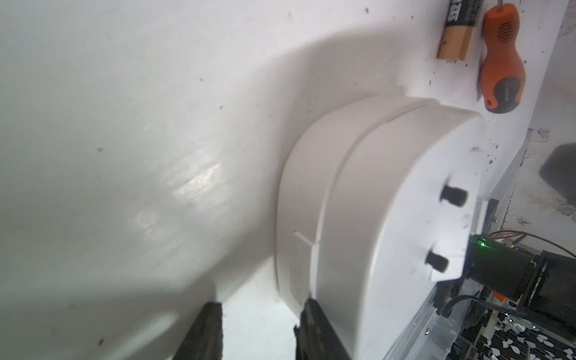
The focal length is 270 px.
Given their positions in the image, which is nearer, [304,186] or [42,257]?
[42,257]

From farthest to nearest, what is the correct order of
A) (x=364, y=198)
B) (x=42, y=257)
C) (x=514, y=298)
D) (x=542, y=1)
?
(x=514, y=298), (x=542, y=1), (x=364, y=198), (x=42, y=257)

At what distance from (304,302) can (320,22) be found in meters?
0.09

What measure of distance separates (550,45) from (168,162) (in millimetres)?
587

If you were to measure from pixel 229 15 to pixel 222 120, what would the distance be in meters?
0.02

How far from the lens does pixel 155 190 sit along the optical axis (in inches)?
2.55

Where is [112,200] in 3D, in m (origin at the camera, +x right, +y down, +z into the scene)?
(-0.040, 0.004, 0.058)

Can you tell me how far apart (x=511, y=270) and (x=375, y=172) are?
44.0 centimetres

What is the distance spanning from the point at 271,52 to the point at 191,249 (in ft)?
0.19

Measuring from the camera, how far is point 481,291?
464 mm

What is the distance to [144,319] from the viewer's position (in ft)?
0.25

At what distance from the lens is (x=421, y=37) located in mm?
136

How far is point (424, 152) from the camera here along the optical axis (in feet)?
0.26

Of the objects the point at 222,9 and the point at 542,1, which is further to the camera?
the point at 542,1

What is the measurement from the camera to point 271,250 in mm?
109

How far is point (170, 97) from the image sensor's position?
58 millimetres

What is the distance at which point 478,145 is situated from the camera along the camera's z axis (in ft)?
0.37

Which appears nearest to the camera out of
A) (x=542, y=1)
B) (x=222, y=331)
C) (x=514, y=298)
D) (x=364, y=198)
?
(x=364, y=198)

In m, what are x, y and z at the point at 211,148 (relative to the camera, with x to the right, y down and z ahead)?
(-0.021, -0.008, 0.071)

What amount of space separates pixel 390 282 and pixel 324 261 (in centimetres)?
2.4

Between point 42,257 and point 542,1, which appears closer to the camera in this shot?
point 42,257

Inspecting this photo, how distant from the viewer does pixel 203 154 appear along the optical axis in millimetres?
70

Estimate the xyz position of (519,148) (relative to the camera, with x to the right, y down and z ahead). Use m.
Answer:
(0.425, -0.058, 0.550)
